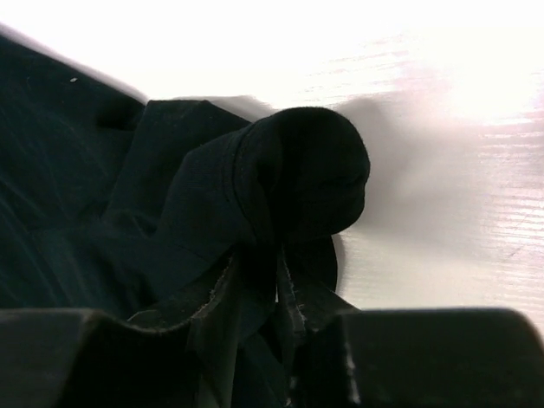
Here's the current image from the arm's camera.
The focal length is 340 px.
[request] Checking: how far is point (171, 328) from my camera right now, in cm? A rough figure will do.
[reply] 6 cm
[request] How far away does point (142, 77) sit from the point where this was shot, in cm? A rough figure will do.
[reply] 19 cm
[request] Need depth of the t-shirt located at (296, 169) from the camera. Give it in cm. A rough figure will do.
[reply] 13 cm
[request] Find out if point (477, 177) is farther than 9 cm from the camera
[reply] yep
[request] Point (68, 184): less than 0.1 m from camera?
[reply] nope
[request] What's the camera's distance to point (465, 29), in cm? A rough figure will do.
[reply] 12 cm
